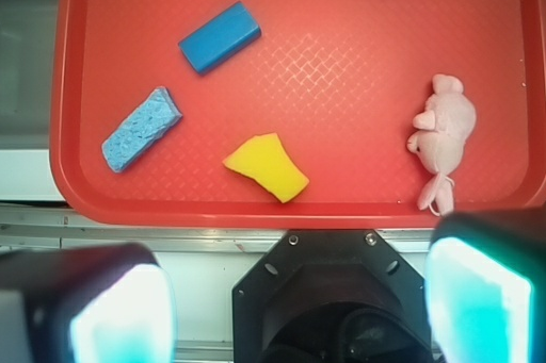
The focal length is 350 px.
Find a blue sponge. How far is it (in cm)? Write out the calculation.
Location: (141, 129)
Endpoints: (106, 163), (172, 100)
Apparent span = √((172 - 106)² + (163 - 100)²) = 91 px
Real span ≈ 7.1 cm
Distance from the camera = focal length × real span / apparent span = 350 × 7.1 / 91 = 27.3 cm
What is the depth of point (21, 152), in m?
0.29
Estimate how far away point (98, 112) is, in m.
0.29
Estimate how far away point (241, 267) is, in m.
0.28
